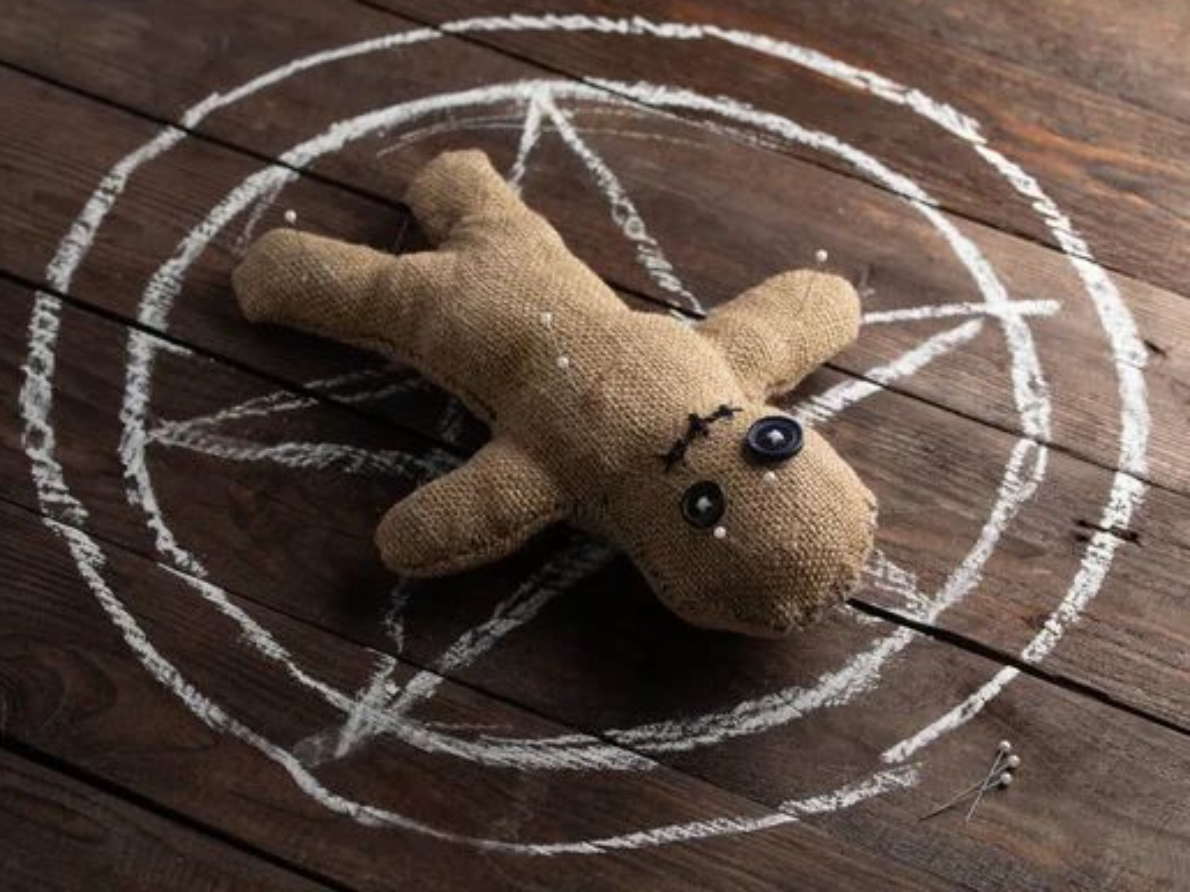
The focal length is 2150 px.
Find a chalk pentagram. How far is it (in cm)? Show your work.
Location: (576, 562)
Edge pixels: (31, 442), (1140, 405)
Span in the image = √((1140 - 31)² + (442 - 405)²) = 1110 px
Real span ≈ 28.4 cm
Distance from the camera = focal length · real span / span in the image = 2150 · 28.4 / 1110 = 55.0 cm
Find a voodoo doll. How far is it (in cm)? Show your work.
Location: (595, 405)
Edge pixels: (266, 234), (867, 548)
Span in the image = √((867 - 266)² + (548 - 234)²) = 678 px
Real span ≈ 16.0 cm
Distance from the camera = focal length · real span / span in the image = 2150 · 16.0 / 678 = 50.7 cm
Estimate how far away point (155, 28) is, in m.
0.607
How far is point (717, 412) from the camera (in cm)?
49.7
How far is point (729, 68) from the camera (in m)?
0.608
